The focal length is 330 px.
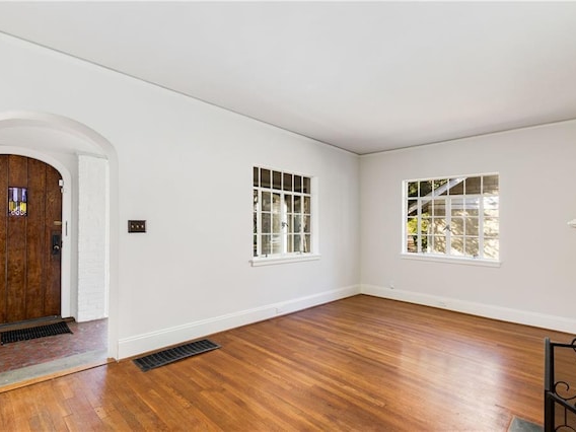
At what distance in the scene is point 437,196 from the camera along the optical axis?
223 inches

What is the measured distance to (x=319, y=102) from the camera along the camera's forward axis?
386 centimetres

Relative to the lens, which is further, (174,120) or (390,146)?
(390,146)

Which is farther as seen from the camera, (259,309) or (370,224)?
(370,224)

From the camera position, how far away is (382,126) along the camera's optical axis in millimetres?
4715

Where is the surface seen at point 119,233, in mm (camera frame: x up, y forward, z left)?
(-173, 3174, 1665)

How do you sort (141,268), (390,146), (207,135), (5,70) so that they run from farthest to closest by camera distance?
(390,146) > (207,135) > (141,268) > (5,70)

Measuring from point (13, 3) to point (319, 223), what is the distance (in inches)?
176

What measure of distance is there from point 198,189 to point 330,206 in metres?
2.69

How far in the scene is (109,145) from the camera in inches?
125

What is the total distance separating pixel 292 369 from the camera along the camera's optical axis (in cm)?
304

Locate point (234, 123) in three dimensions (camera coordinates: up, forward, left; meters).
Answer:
(1.21, 4.24, 0.70)

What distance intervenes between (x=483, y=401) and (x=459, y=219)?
134 inches

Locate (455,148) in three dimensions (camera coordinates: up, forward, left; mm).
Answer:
(1099, 5364, -2723)

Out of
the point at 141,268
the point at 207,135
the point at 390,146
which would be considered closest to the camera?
the point at 141,268

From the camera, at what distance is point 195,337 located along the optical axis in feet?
12.3

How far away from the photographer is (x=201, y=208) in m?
3.86

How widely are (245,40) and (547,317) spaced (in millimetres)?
5096

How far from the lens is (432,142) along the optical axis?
5.58 metres

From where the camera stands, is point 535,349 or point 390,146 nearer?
point 535,349

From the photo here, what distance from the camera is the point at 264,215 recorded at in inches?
192

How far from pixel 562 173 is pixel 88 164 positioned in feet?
21.6

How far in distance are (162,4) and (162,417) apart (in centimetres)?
284
